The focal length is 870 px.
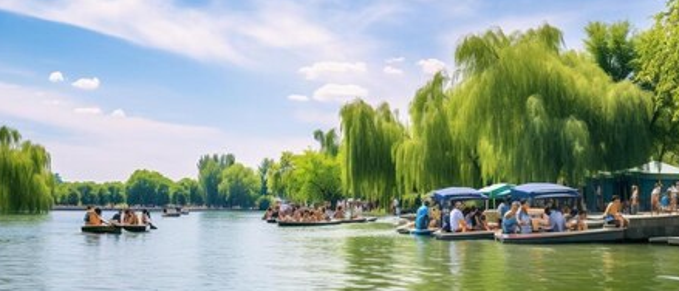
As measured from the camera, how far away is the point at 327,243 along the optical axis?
33071 millimetres

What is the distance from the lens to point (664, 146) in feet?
150

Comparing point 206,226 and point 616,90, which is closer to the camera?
point 616,90

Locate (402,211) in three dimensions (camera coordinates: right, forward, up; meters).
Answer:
(5.15, 70.80, -5.33)

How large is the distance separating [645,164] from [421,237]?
13.0 m

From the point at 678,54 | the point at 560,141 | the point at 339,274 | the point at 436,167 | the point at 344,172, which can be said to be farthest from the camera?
the point at 344,172

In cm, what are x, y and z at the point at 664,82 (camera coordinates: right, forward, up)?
(690, 1816, 133)

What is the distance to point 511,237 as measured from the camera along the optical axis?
3041cm

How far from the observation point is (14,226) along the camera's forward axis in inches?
1935

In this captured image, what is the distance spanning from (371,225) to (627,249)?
97.7 ft

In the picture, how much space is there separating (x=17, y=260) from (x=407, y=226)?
73.5 ft

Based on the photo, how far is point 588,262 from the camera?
21442 mm

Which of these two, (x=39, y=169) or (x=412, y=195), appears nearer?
(x=412, y=195)

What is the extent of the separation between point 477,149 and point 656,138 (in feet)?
31.4

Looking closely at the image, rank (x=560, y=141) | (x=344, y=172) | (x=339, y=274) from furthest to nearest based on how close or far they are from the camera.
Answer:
1. (x=344, y=172)
2. (x=560, y=141)
3. (x=339, y=274)

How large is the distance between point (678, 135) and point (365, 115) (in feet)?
65.9

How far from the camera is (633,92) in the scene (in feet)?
127

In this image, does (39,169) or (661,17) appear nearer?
(661,17)

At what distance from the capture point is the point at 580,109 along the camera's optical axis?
38991 millimetres

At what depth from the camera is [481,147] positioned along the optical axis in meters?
40.9

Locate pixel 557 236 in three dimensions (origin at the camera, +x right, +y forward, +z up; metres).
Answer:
(7.52, 29.79, -3.12)

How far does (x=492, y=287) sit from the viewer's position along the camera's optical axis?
1586 cm

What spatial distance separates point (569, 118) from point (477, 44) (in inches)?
230
